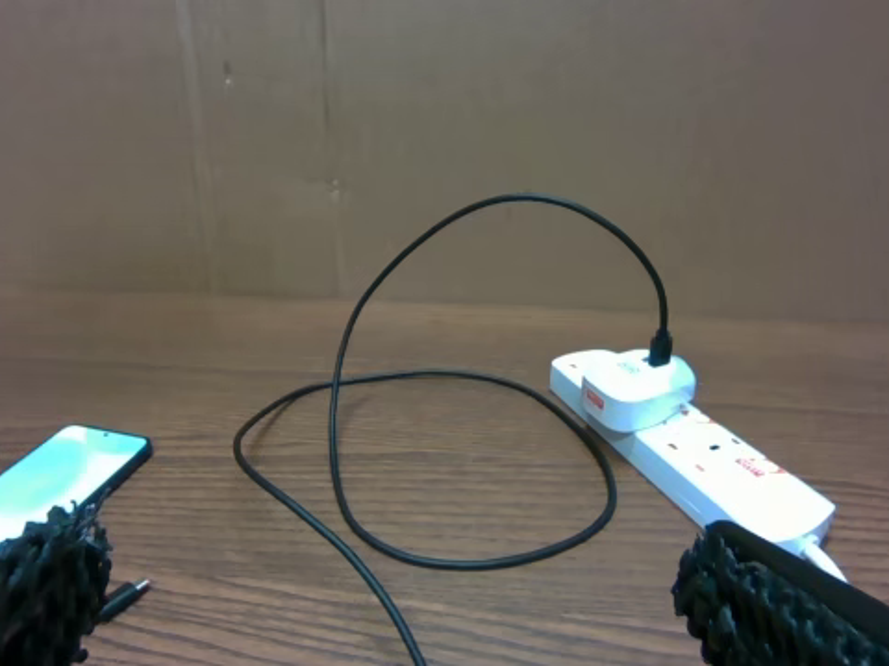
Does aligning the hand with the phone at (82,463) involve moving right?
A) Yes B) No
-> B) No
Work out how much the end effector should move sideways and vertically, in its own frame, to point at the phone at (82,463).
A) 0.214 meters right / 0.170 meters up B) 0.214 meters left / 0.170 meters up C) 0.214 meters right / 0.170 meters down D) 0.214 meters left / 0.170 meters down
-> D) 0.214 meters left / 0.170 meters down
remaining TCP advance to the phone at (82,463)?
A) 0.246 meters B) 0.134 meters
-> A) 0.246 meters
